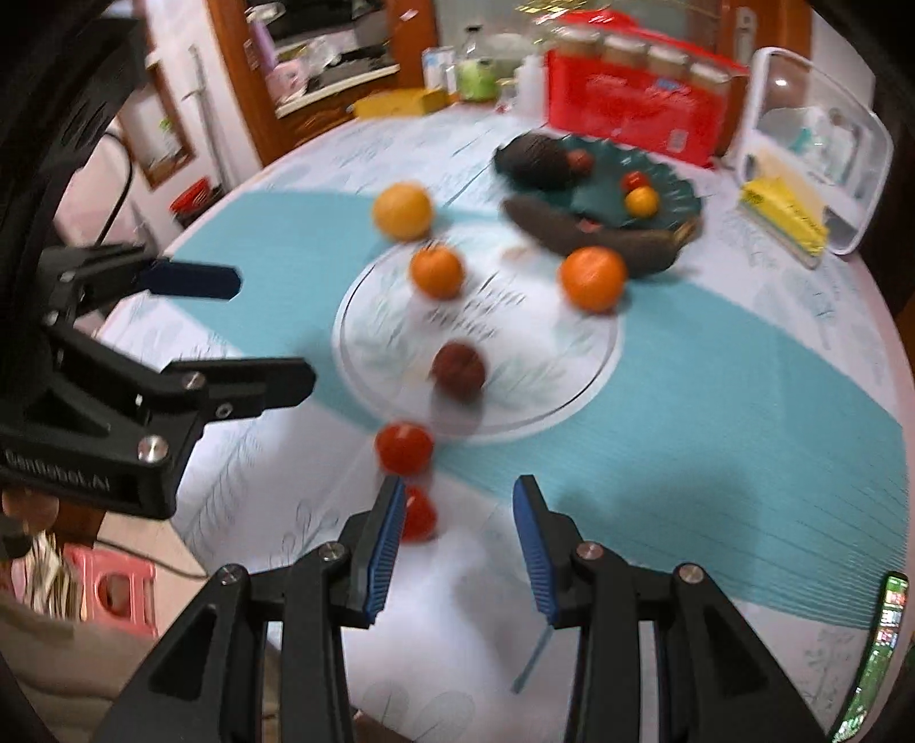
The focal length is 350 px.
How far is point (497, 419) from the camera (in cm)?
19.1
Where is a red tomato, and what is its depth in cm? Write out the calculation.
Position in the image: (405, 447)
Endpoints: (375, 439), (430, 457)
Size in pixels = sqrt((430 - 375)**2 + (457 - 439)**2) = 58 px
True size ~ 2.9 cm
Depth = focal length * true size / size in pixels = 350 * 2.9 / 58 = 17.5 cm
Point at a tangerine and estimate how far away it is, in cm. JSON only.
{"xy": [592, 274], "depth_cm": 20.0}
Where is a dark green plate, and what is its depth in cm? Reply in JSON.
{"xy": [595, 199], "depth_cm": 29.5}
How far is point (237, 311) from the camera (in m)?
0.265
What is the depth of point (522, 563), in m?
0.151
